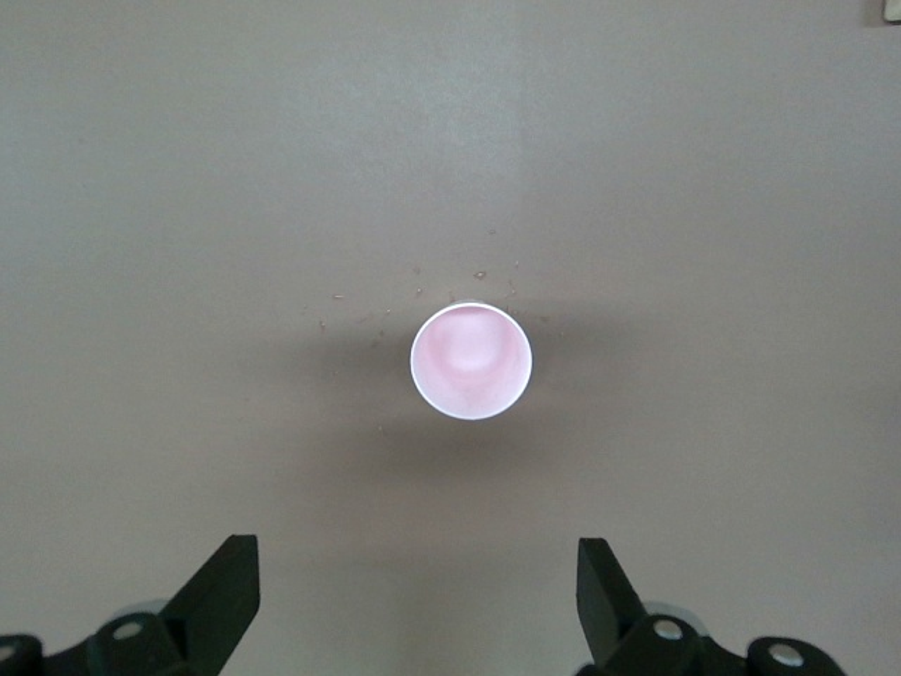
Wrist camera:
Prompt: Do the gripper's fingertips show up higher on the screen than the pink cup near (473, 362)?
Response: No.

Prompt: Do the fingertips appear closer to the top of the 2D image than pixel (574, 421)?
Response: No.

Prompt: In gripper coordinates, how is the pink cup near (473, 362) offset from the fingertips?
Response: Move 0.024 meters right, 0.026 meters up and 0.255 meters forward.

